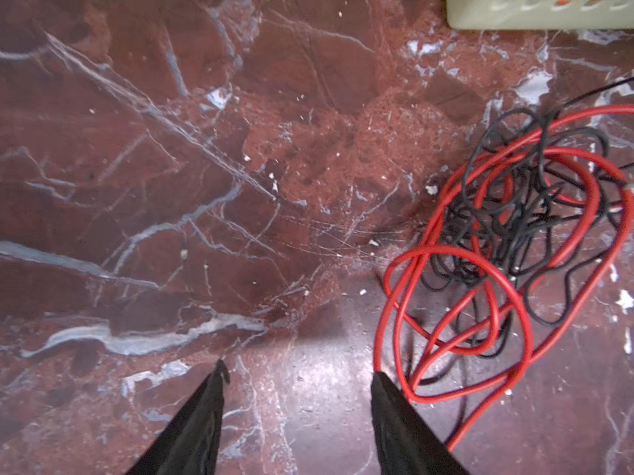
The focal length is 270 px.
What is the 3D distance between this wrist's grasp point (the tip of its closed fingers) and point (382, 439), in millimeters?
31

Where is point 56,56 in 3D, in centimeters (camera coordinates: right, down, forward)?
(-13.5, -8.8, 12.7)

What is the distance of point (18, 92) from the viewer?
0.125 metres

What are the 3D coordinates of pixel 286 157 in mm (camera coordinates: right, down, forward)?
(-17, -40, 142)

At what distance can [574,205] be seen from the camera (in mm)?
158

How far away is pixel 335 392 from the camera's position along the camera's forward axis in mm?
148

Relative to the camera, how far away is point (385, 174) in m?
0.149

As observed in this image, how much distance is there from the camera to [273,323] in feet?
0.470

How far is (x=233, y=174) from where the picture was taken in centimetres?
13.9

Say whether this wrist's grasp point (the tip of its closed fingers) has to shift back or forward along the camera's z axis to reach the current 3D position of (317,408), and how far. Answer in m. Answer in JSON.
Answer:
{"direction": "forward", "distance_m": 0.053}

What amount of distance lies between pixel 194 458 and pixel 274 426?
8.5 centimetres

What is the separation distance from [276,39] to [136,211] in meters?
0.113

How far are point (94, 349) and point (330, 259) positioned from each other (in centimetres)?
13.3

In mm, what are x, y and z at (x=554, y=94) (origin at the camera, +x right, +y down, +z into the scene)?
(131, -74, 159)

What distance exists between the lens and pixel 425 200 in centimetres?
15.1

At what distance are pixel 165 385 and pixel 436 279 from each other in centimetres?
15.7

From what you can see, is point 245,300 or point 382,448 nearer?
point 382,448

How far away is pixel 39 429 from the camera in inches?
5.12

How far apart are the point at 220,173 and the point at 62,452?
0.163 meters

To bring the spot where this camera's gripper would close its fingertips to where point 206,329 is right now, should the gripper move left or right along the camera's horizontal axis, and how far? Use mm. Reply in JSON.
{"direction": "left", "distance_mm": 52}

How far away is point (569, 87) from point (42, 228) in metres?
0.294

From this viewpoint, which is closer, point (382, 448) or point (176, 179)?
point (382, 448)

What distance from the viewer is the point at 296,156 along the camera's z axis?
14.3 centimetres

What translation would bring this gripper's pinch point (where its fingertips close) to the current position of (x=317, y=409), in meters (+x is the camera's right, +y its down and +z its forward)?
(0.008, 0.037, 0.053)

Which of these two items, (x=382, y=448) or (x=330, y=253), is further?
(x=330, y=253)
